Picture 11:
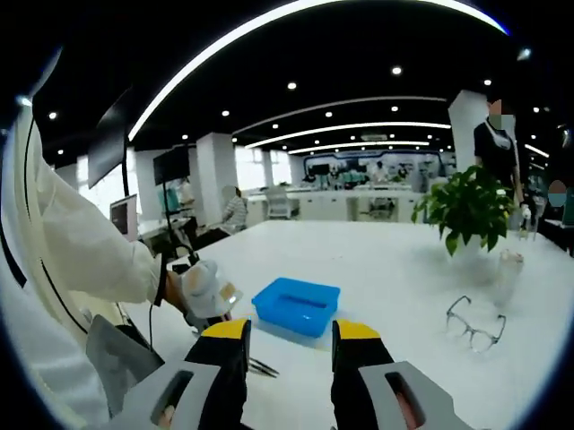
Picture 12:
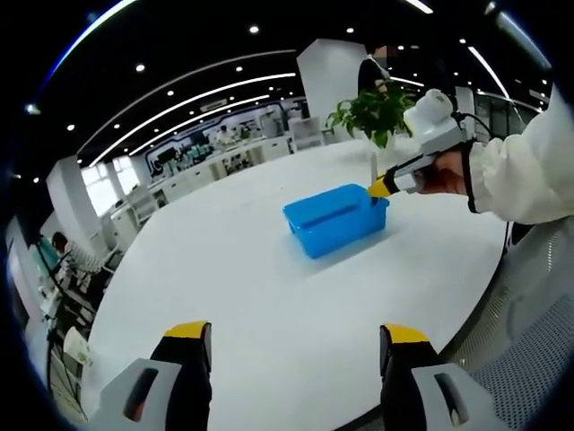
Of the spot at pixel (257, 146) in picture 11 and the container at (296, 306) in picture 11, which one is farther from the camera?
spot at pixel (257, 146) in picture 11

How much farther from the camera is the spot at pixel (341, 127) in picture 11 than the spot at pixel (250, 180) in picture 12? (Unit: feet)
11.6

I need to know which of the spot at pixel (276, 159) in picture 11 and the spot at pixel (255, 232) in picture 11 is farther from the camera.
spot at pixel (276, 159) in picture 11

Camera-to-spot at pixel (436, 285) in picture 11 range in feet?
1.3

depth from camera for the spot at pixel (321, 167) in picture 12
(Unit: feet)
2.4

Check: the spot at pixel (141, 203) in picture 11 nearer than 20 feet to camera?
Yes

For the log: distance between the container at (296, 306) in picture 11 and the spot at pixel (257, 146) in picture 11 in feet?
18.4

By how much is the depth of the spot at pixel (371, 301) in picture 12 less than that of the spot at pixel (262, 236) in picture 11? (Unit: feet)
2.7

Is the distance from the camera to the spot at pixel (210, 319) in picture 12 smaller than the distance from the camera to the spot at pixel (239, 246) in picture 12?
Yes

